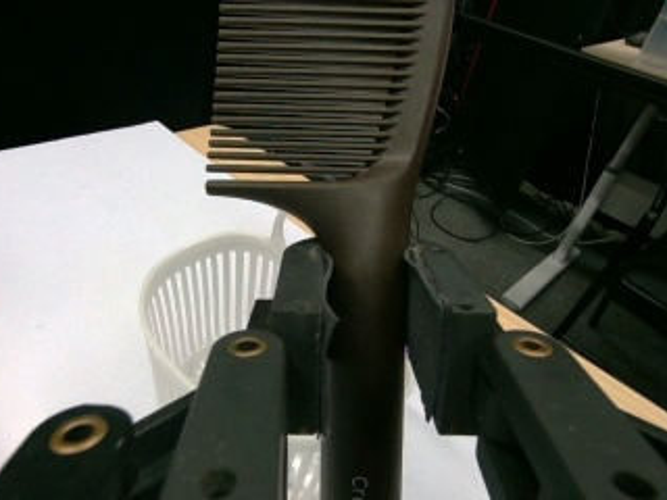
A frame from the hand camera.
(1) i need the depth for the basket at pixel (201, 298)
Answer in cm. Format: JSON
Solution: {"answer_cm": 26.6}
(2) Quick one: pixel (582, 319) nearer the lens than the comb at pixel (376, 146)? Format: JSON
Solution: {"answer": false}
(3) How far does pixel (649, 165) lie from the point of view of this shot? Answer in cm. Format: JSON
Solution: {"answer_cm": 132.0}
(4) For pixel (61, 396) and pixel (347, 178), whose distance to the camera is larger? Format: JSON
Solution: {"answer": "pixel (61, 396)"}
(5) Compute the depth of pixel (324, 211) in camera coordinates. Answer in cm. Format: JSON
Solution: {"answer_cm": 9.4}
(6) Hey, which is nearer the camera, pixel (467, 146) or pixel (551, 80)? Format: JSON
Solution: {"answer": "pixel (551, 80)"}
